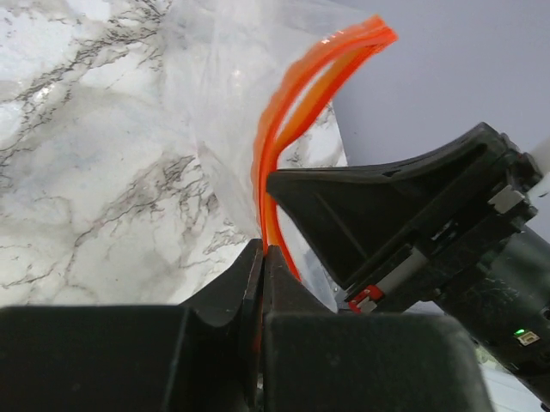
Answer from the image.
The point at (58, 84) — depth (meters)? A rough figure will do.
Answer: Around 0.25 meters.
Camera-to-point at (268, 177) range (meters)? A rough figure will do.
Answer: Around 0.20 meters.
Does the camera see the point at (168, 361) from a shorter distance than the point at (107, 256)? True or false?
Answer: True.
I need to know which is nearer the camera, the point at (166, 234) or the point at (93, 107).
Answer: The point at (93, 107).
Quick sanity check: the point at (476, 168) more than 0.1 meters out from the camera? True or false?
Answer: True.
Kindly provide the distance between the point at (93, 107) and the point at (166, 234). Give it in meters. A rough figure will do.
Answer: Around 0.12 meters.
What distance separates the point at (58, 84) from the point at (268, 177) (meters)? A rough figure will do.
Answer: Around 0.18 meters.
